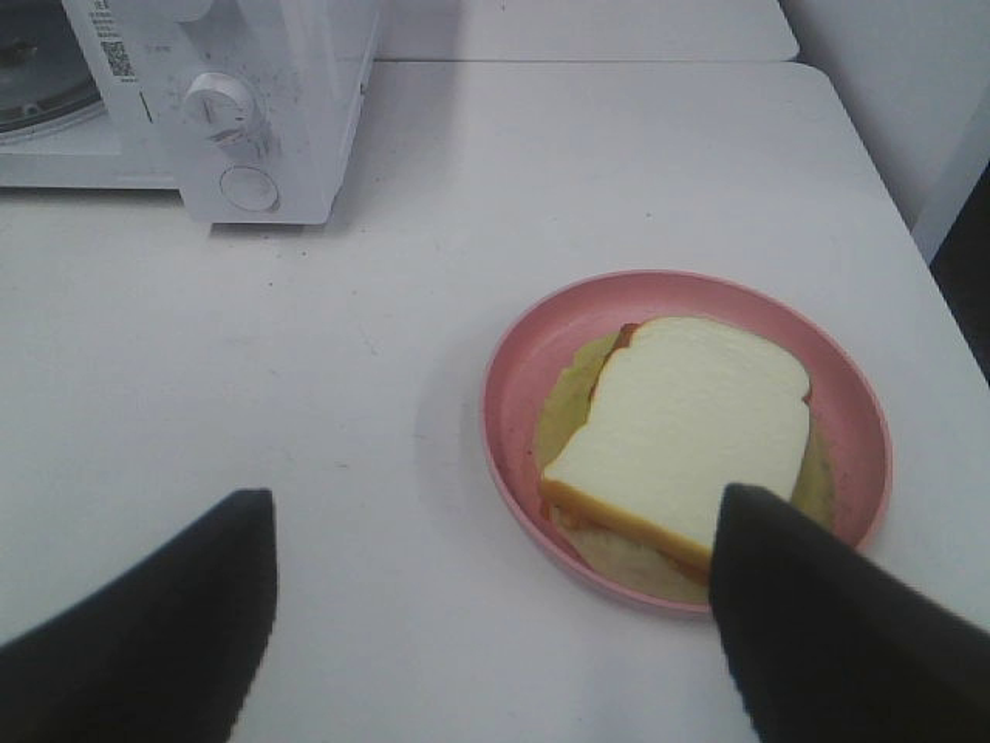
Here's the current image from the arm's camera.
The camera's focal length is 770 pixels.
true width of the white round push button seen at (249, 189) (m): 0.036
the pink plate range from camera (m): 0.465
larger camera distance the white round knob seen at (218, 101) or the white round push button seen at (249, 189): white round push button
